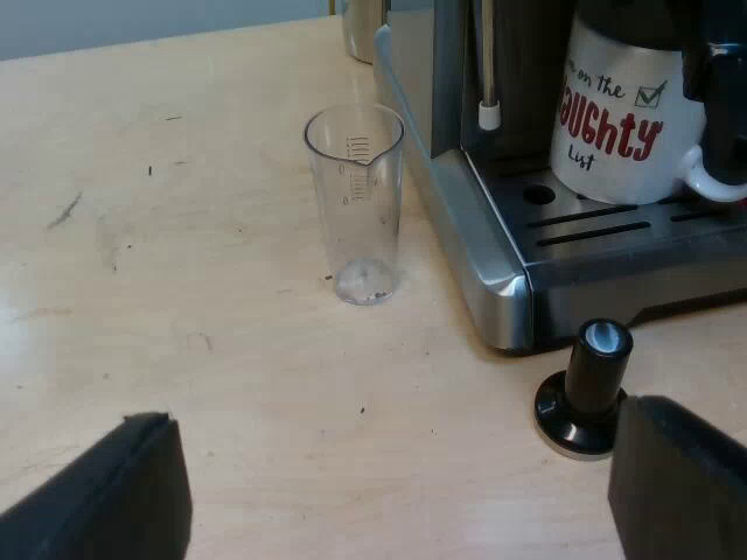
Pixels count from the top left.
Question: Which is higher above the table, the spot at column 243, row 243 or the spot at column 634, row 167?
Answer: the spot at column 634, row 167

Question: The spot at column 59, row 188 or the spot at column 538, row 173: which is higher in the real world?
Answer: the spot at column 538, row 173

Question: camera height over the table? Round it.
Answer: 32 centimeters

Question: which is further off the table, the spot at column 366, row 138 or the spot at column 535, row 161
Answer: the spot at column 366, row 138

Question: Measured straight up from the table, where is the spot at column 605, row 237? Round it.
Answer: 6 centimeters

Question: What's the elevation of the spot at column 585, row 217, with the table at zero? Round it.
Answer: 6 centimeters

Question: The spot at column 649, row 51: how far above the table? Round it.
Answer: 15 centimeters

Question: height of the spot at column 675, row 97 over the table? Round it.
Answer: 13 centimeters

